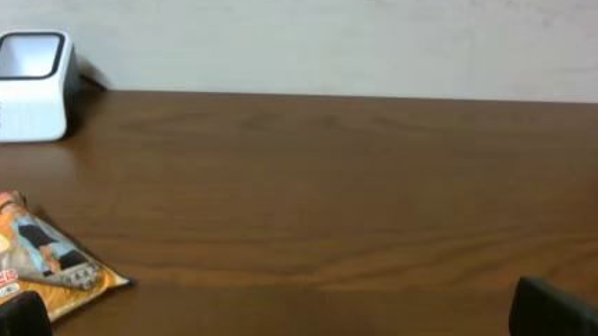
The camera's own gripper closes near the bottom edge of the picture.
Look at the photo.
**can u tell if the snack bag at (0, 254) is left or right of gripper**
left

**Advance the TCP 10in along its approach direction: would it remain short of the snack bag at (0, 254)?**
no

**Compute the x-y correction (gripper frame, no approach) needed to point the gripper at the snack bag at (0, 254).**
6.7in left, 3.8in down

